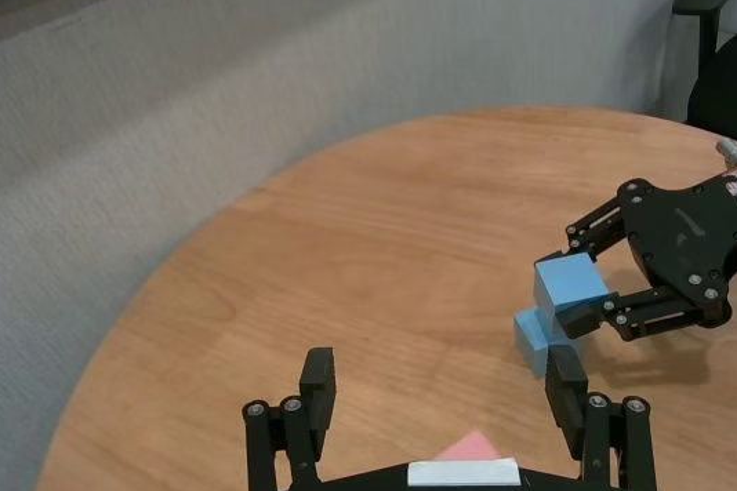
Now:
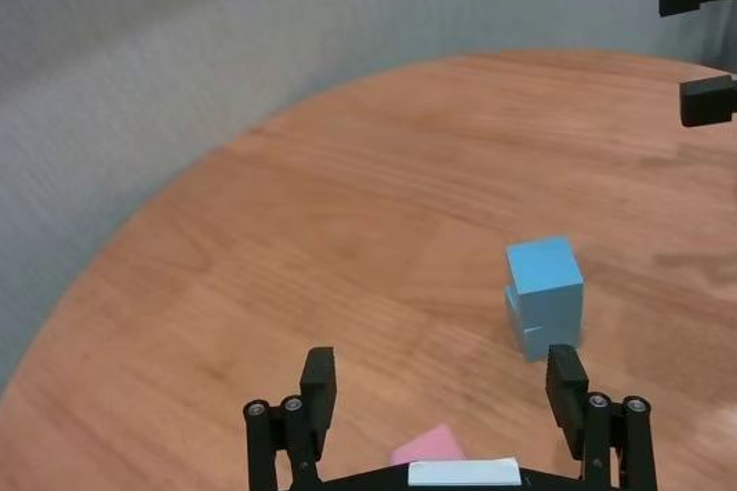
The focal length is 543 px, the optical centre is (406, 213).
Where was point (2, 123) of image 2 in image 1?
[38, 194]
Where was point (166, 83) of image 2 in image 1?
[182, 151]
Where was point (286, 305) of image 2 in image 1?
[314, 344]
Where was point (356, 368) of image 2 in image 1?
[386, 394]
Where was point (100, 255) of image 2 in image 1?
[125, 313]
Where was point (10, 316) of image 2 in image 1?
[34, 378]
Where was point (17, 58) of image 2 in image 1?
[55, 135]
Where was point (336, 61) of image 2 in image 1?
[328, 123]
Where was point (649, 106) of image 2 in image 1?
[610, 153]
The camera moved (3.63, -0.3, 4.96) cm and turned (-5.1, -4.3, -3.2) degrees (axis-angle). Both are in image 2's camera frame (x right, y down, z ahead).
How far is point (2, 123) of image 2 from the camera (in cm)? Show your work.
Same point in image 1: (38, 194)
Lens distortion: small
Corrected for the turn = (38, 194) rotated by (5.1, 4.3, 3.2) degrees = (95, 129)
Parallax in x = 95 - 2 = 93 px
Pixels from centre = 95 - 406 = -311 px
Depth = (focal length · move right - pixels from centre · move ahead) / parallax = (543 · 3.63 - (-311) · 4.96) / 93 = (1971.09 - (-1542.56)) / 93 = 3513.65 / 93 = 37.8 cm
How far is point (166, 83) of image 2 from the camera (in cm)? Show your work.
Same point in image 1: (182, 151)
Lens distortion: small
Corrected for the turn = (182, 151) rotated by (5.1, 4.3, 3.2) degrees = (230, 93)
Parallax in x = 230 - 166 = 64 px
Pixels from centre = 230 - 406 = -176 px
Depth = (focal length · move right - pixels from centre · move ahead) / parallax = (543 · 3.63 - (-176) · 4.96) / 64 = (1971.09 - (-872.96)) / 64 = 2844.05 / 64 = 44.4 cm
